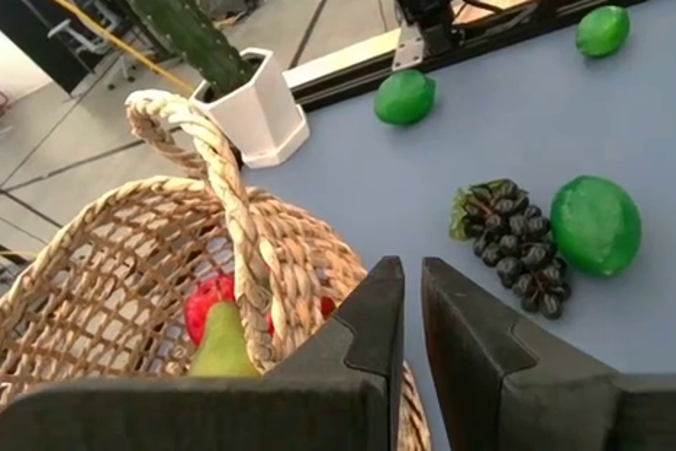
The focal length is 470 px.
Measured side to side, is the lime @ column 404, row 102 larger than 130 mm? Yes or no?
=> no
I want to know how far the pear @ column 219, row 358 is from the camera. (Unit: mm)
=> roughly 399 mm
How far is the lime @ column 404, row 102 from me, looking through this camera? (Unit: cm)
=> roughly 61.3 cm
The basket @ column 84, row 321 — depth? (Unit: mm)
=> roughly 403 mm
